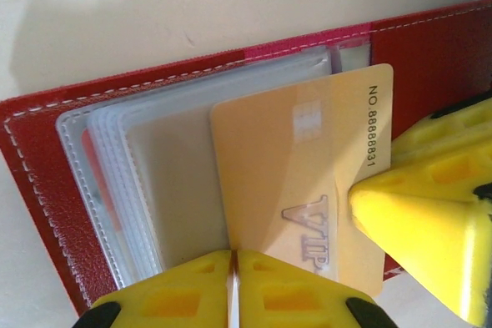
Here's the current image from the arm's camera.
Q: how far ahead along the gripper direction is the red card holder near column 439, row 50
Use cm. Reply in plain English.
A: The forward offset of the red card holder near column 439, row 50 from the gripper's fingertips along the approach axis is 4.5 cm.
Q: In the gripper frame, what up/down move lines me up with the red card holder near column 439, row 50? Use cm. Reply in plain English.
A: The up/down offset of the red card holder near column 439, row 50 from the tool axis, in the gripper frame, is 5.3 cm up.
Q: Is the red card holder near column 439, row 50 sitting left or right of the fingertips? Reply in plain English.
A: Relative to my fingers, the red card holder near column 439, row 50 is on my right.
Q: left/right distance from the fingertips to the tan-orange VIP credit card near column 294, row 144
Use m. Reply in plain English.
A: Lining my fingers up with the tan-orange VIP credit card near column 294, row 144 takes a sideways move of 0.017 m to the right.
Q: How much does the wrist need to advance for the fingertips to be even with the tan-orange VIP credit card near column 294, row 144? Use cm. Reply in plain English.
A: In the gripper's forward direction, the gap from the tips to the tan-orange VIP credit card near column 294, row 144 measures 1.0 cm.
